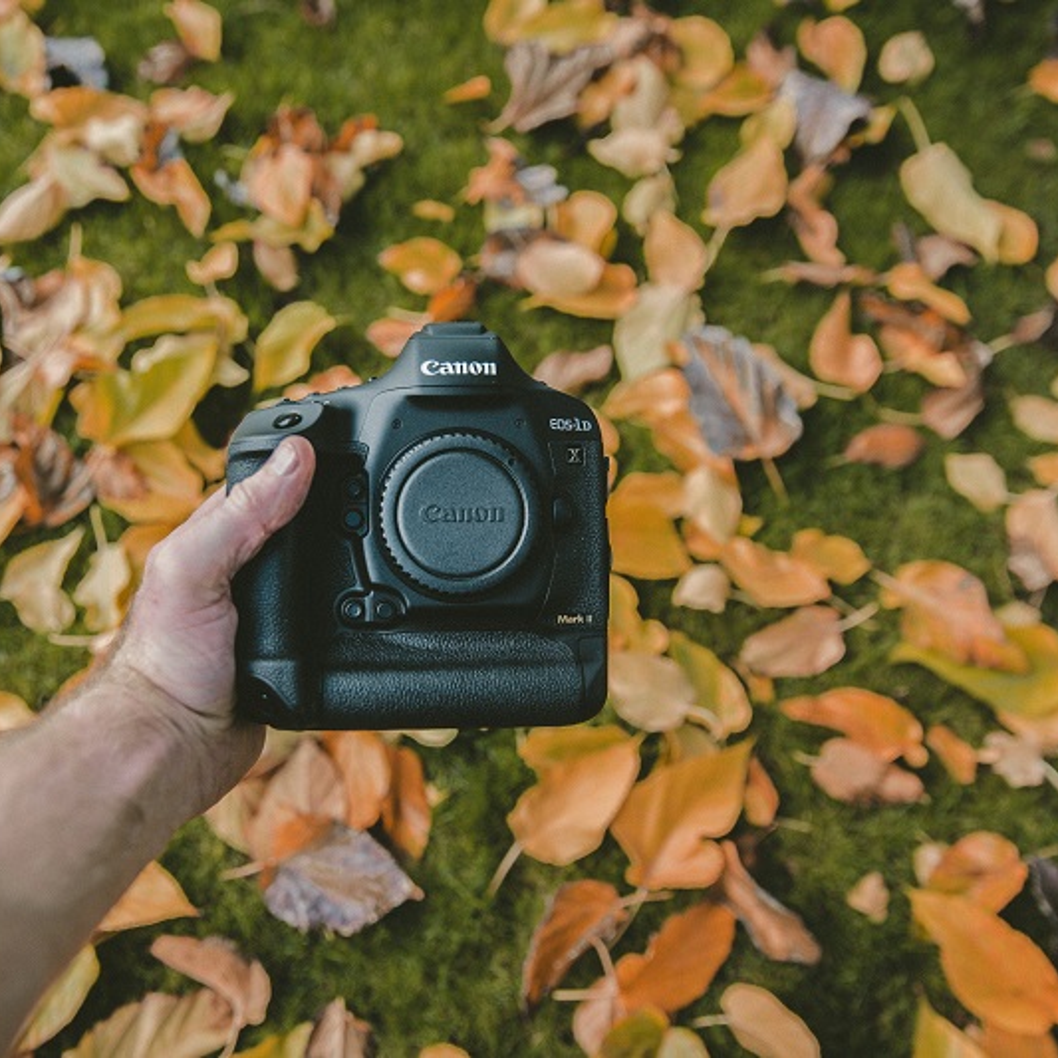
The point at (300, 22) is at a depth of 106.3 cm.
The point at (80, 149) sits 100.1 cm from the camera.
Measured from the camera, the point at (207, 644) is 71.5 cm away.
Seen from the camera, the yellow leaf at (1009, 685) lies at a depth of 89.7 cm.
The canon dslr camera at (431, 550) and the yellow leaf at (1009, 685) sit about 41.5 cm from each other.
The distance from the camera to the canon dslr camera at (431, 550) is 68.7 cm.
